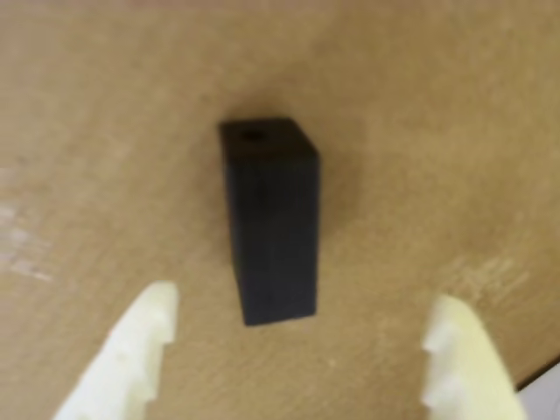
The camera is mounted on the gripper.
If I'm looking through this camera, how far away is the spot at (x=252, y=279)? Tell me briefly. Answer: Depth: 15.0 centimetres.
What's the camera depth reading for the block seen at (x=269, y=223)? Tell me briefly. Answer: About 14.4 centimetres.
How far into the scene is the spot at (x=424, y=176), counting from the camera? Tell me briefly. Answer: Close to 17.3 centimetres.
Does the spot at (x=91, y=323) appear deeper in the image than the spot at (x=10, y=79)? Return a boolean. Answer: True
